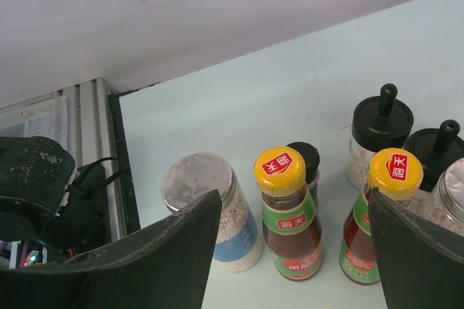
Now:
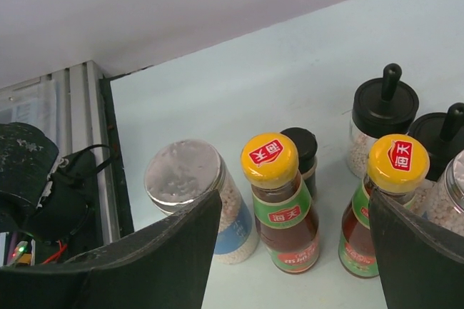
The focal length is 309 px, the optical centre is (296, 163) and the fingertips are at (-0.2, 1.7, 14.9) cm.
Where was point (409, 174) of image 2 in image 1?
[405, 183]
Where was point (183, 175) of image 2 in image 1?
[198, 185]
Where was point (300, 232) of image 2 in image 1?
[304, 239]
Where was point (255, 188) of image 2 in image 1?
[265, 196]
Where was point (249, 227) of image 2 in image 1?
[255, 236]
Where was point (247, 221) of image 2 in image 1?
[253, 230]
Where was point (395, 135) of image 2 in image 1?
[392, 149]
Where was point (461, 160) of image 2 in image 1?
[452, 171]
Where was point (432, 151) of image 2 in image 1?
[426, 164]
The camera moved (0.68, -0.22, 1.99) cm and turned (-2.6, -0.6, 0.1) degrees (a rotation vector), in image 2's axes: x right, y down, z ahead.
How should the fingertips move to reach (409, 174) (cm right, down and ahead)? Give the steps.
Same point in image 1: (405, 183)
Lens distortion: small
Without the rotation = (405, 183) rotated by (2.6, 0.6, -0.1) degrees = (408, 169)
Shift in y = 169 - 174 = -5 px, too small to triangulate
Depth by eye: about 16.2 cm
Right of the camera = (x - centre x) * depth / focal length = (409 - 296) * 16.2 / 309 = 5.9 cm
Down from the camera = (y - centre y) * depth / focal length = (174 - 163) * 16.2 / 309 = 0.6 cm
Offset = (right, down, depth) - fingertips = (5.9, 0.6, 16.2) - (-0.2, 1.7, 14.9) = (6.1, -1.1, 1.3) cm
Between the fingers? no
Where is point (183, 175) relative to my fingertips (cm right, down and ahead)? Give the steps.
Same point in image 1: (198, 185)
Lens distortion: small
Without the rotation = (198, 185) rotated by (2.6, 0.6, -0.1) degrees = (202, 171)
Shift in x = 202 - 183 = 19 px
Pixels from centre = 202 - 296 = -94 px
Depth = (focal length * move right - pixels from centre * move ahead) / shift = (309 * 0.68 - (-94) * 1.99) / 19 = (210.12 - (-187.06)) / 19 = 397.18 / 19 = 20.9 cm
Right of the camera = (x - centre x) * depth / focal length = (183 - 296) * 20.9 / 309 = -7.6 cm
Down from the camera = (y - centre y) * depth / focal length = (175 - 163) * 20.9 / 309 = 0.8 cm
Offset = (right, down, depth) - fingertips = (-7.6, 0.8, 20.9) - (-0.2, 1.7, 14.9) = (-7.4, -0.9, 6.0) cm
Between the fingers? no
